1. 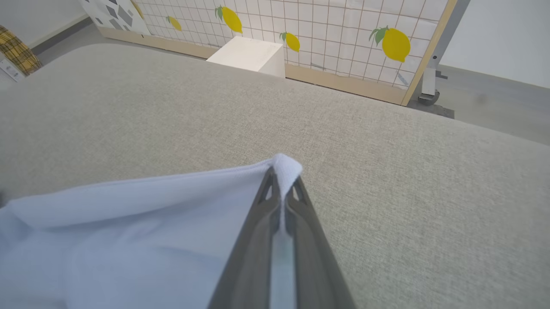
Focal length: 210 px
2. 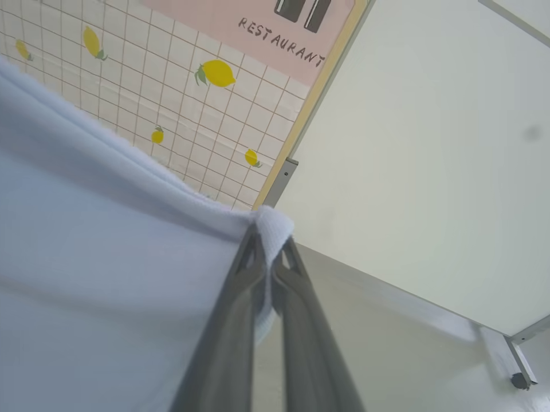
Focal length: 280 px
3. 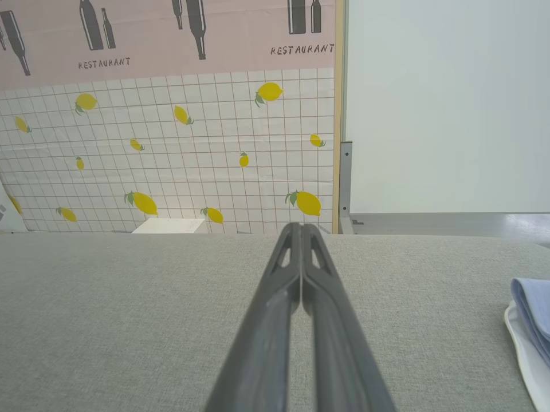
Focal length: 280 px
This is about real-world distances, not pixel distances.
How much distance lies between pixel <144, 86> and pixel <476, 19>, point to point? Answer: My estimate is 102.4 cm.
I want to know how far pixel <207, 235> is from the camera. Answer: Around 49.0 cm.
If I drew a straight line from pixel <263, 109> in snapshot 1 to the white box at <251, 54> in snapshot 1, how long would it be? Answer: The distance is about 60.1 cm.
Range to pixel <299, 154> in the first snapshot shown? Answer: Its depth is about 21.2 cm.
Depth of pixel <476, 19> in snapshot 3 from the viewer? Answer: Its depth is about 79.8 cm.
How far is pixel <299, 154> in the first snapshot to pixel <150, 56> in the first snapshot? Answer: Looks like 35.3 cm.
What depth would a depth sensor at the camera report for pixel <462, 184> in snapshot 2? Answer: Roughly 81.0 cm.
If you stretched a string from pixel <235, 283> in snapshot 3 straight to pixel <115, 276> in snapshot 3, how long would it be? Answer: Close to 16.2 cm.
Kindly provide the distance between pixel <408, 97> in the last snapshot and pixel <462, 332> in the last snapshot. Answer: That's roughly 86.2 cm.
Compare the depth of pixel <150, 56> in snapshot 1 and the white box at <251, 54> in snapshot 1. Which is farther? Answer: The white box at <251, 54> in snapshot 1.
